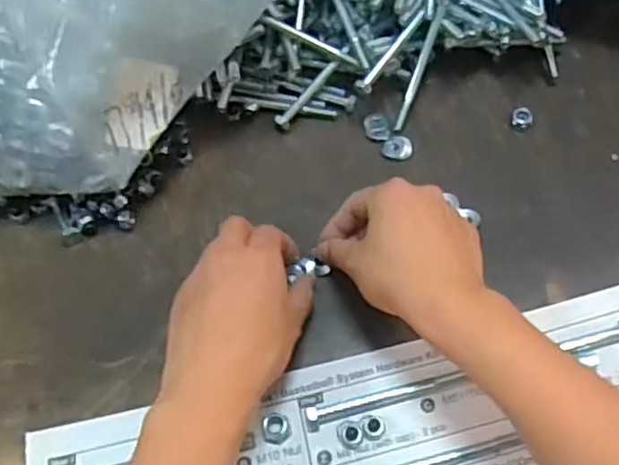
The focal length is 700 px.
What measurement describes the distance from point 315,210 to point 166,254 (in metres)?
0.110

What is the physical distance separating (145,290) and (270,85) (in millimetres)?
185

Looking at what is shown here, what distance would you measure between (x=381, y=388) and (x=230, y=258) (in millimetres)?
127

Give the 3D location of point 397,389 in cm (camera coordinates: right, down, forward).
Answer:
(5.6, 9.9, 44.2)

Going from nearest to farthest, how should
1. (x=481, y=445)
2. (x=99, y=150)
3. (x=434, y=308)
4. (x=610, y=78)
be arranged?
(x=434, y=308) < (x=481, y=445) < (x=99, y=150) < (x=610, y=78)

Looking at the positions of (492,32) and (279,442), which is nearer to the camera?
(279,442)

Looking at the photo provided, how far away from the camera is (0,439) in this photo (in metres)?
0.459

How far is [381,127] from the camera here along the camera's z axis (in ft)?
1.779

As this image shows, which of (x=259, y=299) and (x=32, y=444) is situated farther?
(x=32, y=444)

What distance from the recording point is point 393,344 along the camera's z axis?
46.1cm

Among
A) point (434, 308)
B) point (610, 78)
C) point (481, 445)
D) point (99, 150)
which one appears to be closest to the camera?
point (434, 308)

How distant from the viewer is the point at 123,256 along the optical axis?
512mm

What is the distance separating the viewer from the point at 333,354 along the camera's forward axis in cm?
46.3

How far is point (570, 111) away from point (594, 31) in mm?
90

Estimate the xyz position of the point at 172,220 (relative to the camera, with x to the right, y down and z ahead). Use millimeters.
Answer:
(-98, -9, 524)

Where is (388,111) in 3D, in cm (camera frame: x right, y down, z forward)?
(6.2, -9.5, 54.6)

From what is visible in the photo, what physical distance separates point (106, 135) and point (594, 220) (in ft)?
1.129

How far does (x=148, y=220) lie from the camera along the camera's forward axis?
1.720ft

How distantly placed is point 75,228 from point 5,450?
0.496 ft

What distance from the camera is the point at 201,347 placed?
0.388m

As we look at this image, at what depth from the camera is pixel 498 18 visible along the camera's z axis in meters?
0.533

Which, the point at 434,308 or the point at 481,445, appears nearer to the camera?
the point at 434,308

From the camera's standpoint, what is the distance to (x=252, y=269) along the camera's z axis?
409 mm
